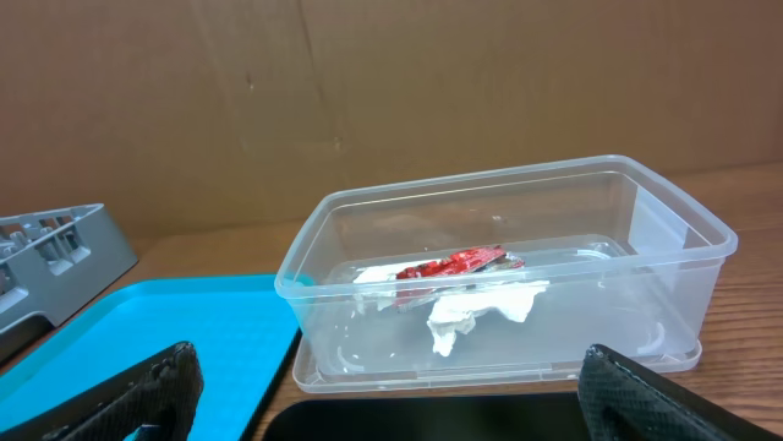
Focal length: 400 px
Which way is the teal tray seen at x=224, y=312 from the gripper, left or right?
Left.
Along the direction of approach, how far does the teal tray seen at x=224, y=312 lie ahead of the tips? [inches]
About 11.6 inches.
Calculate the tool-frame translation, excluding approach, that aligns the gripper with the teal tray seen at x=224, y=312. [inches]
Left: 7.5 inches and down: 8.5 inches.
